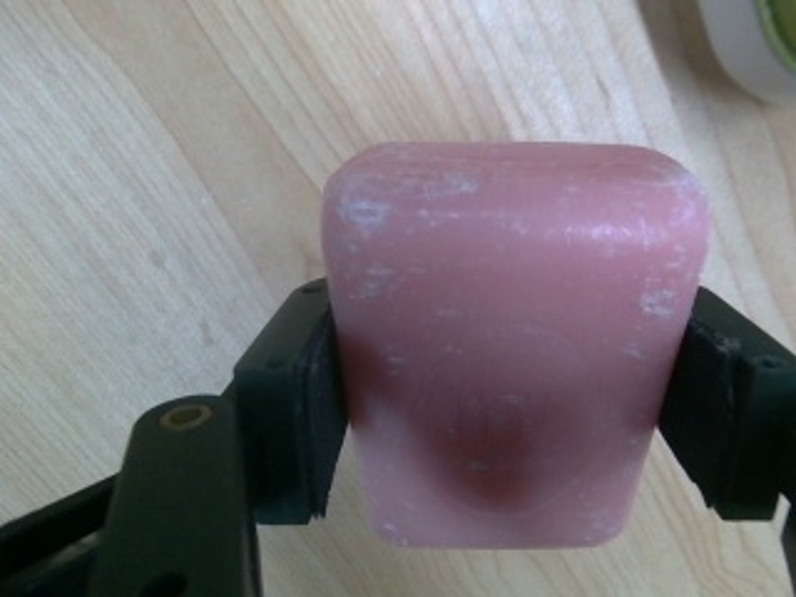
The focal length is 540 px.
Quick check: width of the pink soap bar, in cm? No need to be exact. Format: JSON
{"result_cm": 4}
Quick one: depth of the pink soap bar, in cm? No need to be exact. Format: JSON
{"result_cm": 6}
